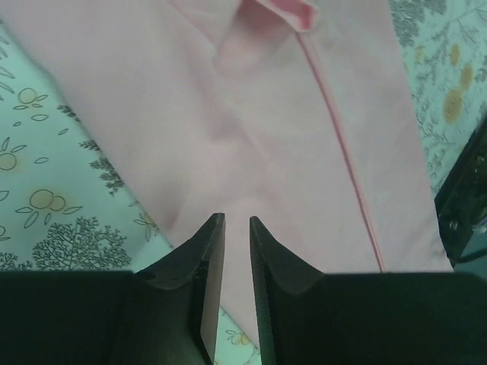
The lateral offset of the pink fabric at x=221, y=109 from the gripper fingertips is 1.0 centimetres to the left.
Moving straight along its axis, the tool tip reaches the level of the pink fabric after 8.2 centimetres.
